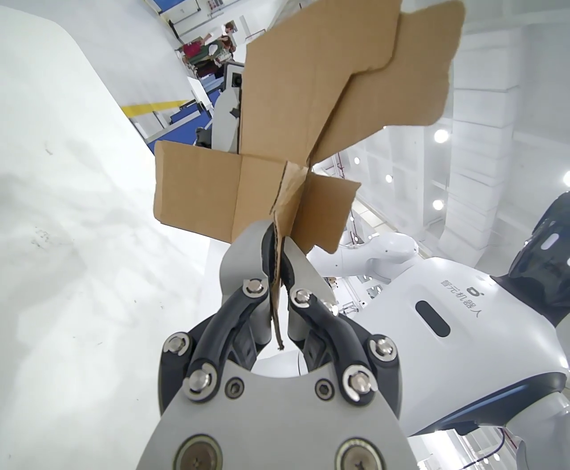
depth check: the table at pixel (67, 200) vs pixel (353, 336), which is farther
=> the table at pixel (67, 200)
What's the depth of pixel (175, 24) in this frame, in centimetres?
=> 475.2cm
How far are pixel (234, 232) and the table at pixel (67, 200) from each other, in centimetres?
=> 26.9cm
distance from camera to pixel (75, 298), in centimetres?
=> 23.2cm
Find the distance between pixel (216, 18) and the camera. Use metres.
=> 4.810m
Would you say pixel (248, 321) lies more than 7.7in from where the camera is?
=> no
